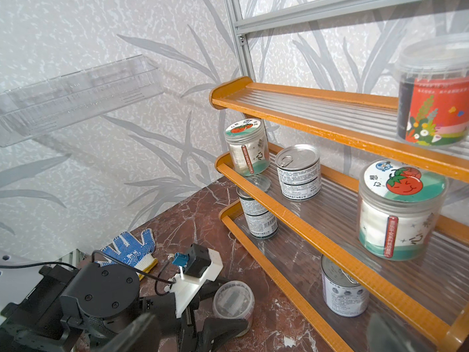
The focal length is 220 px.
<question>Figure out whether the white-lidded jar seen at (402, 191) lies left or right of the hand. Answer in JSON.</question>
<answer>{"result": "right"}</answer>
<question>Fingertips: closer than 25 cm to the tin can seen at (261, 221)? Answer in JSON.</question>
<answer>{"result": false}</answer>
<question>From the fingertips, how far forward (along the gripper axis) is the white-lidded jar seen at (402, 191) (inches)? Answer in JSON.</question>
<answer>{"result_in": 5.7}</answer>
